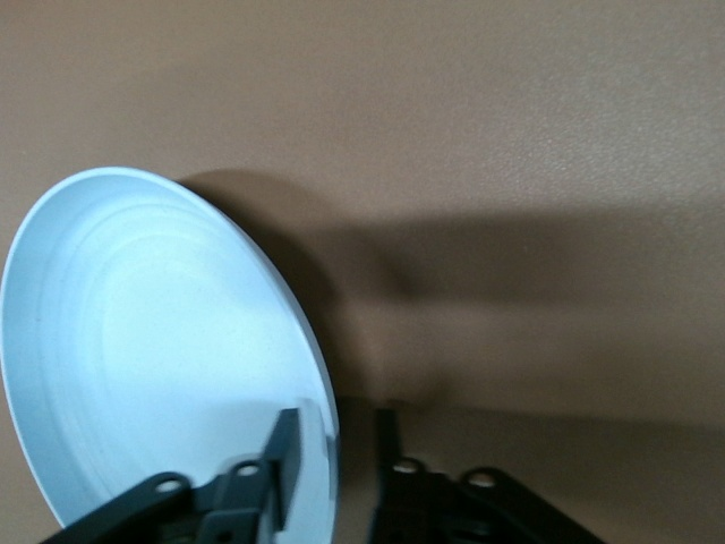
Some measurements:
Estimate the camera's range to the point at (x=245, y=164). Use cm.
18.0 cm
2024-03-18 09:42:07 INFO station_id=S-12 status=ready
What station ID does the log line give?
S-12
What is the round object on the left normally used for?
It is normally used for serving or holding food.
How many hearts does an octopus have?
Three
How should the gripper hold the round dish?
Gently, by its rim
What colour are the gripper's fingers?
The gripper's fingers are black.
